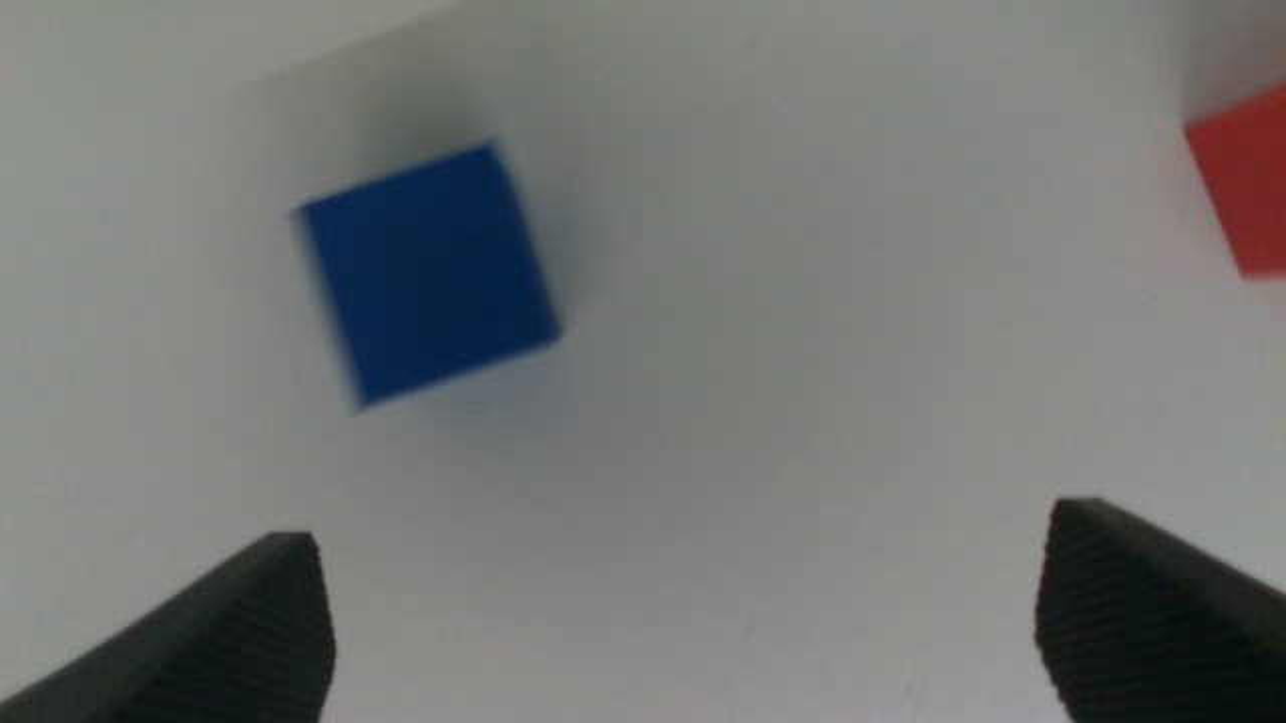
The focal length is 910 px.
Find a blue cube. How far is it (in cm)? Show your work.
Position in the image: (422, 244)
Opposite edges: (398, 175), (462, 372)
Span in the image = √((462 − 398)² + (372 − 175)²) = 207 px
True span ≈ 4.8 cm
Depth = focal length × true span / span in the image = 910 × 4.8 / 207 = 21.1 cm
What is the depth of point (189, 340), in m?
0.266
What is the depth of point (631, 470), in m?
0.276
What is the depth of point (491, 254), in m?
0.214
